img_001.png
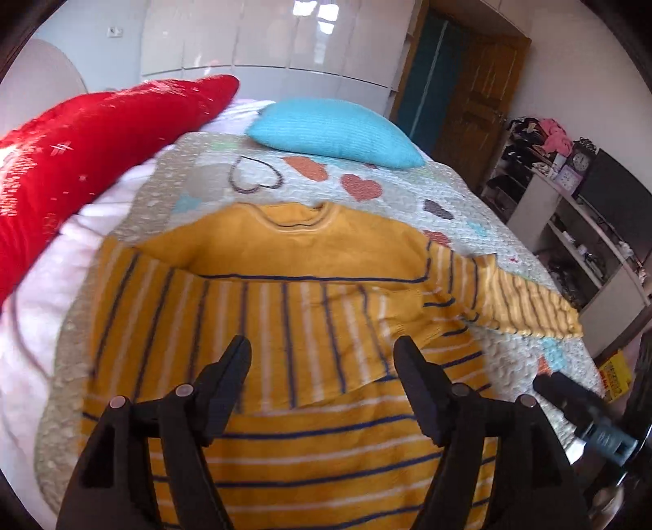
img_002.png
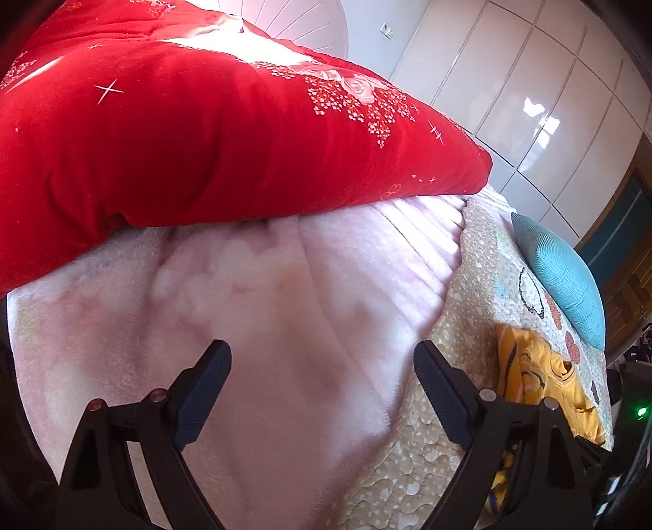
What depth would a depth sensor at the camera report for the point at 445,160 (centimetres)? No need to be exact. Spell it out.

Thirty-three centimetres.

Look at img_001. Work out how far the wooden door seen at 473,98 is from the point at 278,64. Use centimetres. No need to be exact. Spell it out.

Two hundred twenty centimetres.

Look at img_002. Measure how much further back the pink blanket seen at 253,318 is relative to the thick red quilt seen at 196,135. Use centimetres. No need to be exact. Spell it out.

Five centimetres.

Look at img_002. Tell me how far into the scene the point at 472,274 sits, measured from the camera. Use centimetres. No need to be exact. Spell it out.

Thirty-three centimetres.

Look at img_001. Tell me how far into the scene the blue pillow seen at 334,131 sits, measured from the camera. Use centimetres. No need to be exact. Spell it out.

Forty-nine centimetres.

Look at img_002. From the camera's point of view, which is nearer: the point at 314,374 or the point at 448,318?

The point at 314,374.

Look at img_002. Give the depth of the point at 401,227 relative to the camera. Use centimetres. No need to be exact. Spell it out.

Thirty-three centimetres.

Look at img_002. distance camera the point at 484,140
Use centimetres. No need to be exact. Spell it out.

One hundred forty-six centimetres.

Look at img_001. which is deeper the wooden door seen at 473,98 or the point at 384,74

The wooden door seen at 473,98.

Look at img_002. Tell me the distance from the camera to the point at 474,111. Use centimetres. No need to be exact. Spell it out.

One hundred thirty-nine centimetres.

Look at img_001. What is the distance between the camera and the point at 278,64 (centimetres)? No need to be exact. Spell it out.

One hundred thirty-eight centimetres.

